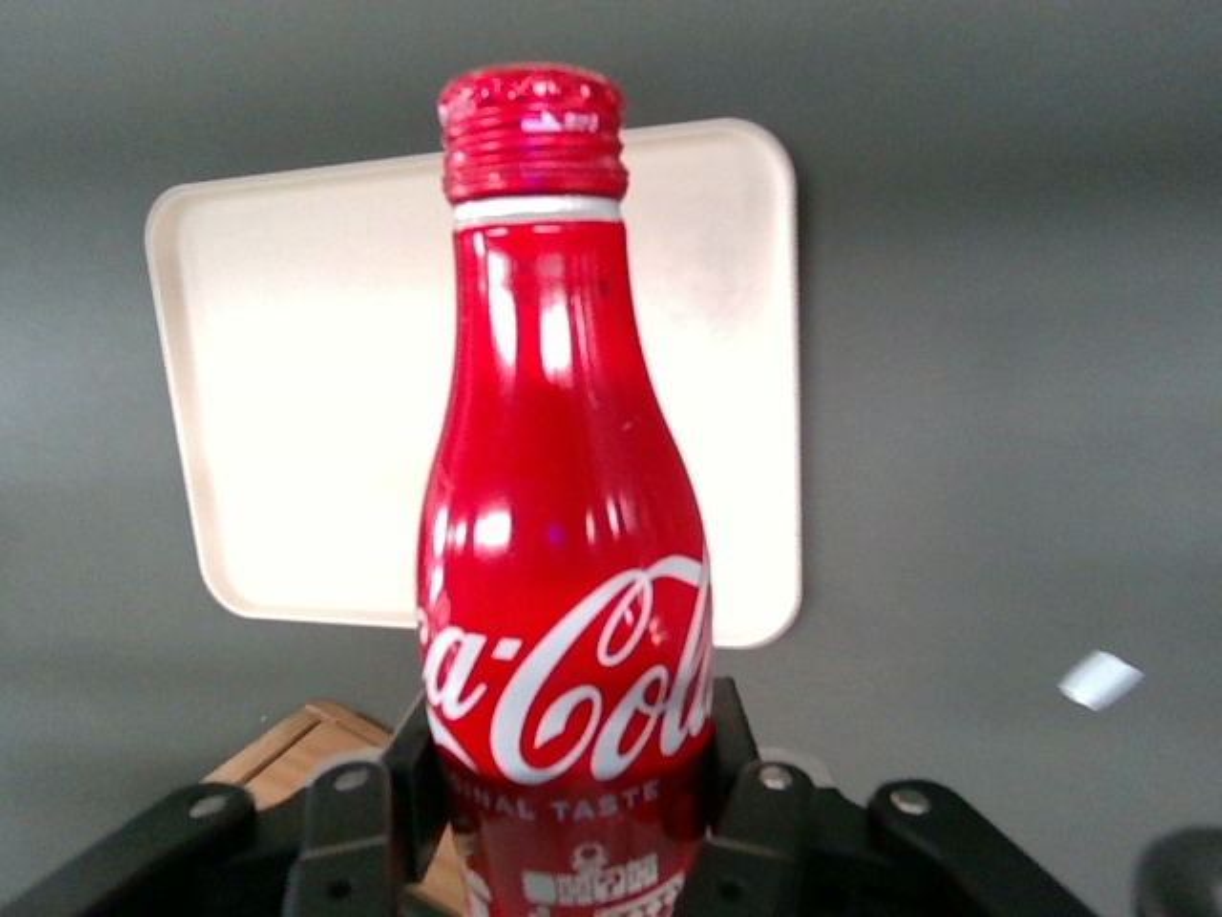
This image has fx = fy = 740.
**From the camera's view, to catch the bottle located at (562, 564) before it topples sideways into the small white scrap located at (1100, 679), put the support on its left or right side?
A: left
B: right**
B

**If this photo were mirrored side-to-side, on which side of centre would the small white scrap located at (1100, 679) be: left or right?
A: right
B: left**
B

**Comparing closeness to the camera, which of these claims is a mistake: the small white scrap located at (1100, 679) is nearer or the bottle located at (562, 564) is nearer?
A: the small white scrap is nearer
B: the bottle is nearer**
A

